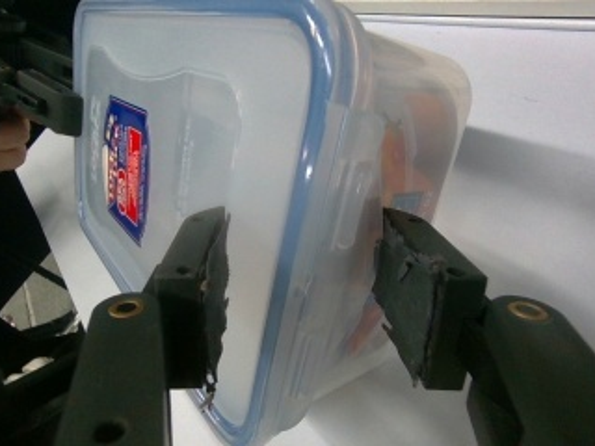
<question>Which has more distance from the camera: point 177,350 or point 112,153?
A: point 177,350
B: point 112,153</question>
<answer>B</answer>
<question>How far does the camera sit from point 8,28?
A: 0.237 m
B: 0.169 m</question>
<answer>A</answer>
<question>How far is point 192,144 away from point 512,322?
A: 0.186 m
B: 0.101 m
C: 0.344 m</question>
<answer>B</answer>
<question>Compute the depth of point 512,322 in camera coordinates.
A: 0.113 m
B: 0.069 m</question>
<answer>B</answer>
